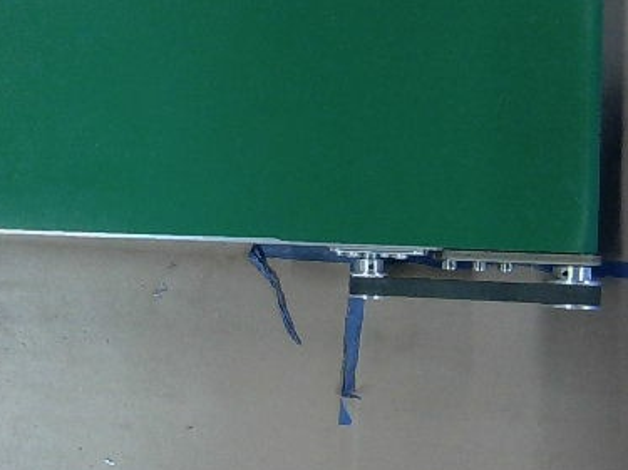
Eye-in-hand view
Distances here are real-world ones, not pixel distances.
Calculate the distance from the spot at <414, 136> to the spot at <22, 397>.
277 mm

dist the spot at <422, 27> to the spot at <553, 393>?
227 mm

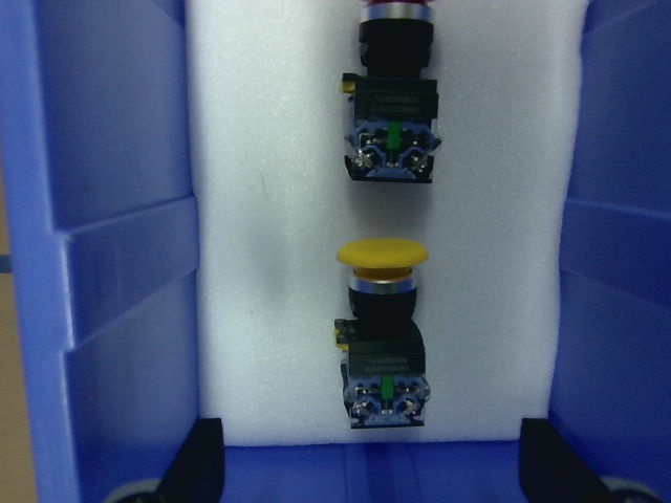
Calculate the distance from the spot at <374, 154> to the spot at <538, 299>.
107 mm

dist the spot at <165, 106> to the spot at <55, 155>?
77 mm

